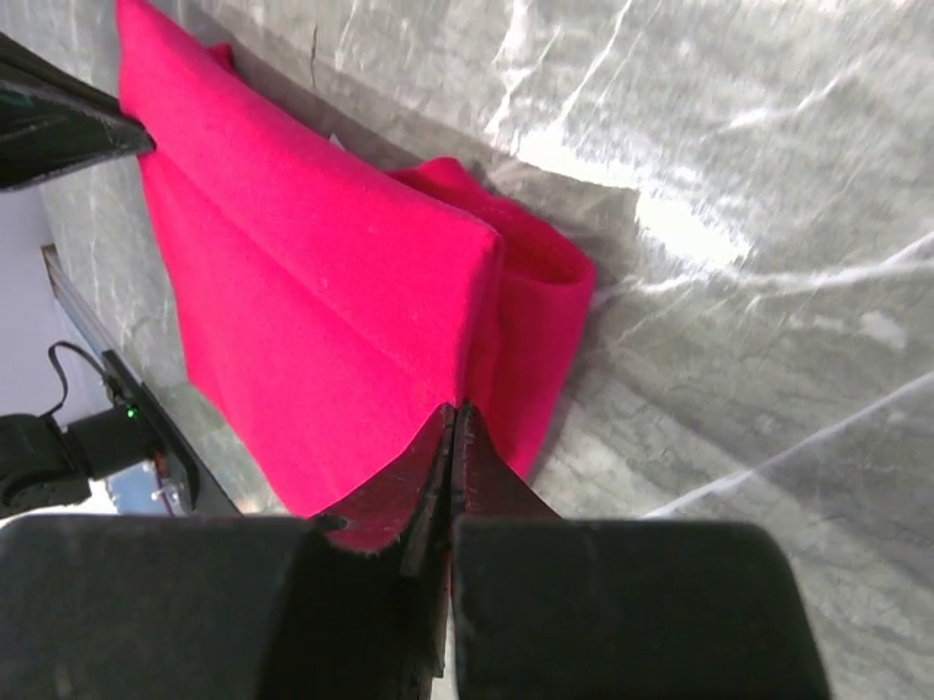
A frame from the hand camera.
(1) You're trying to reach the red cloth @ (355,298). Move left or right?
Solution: left
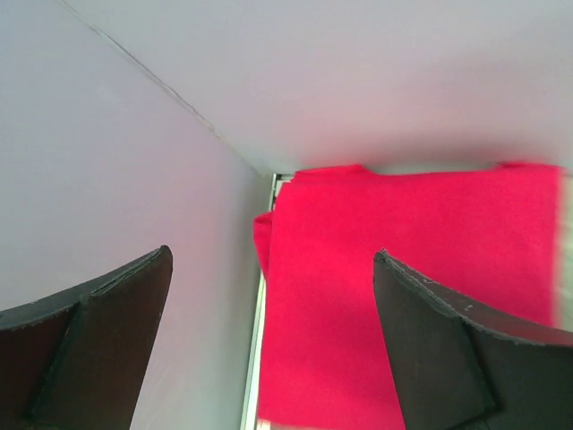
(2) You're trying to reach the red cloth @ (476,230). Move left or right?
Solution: right
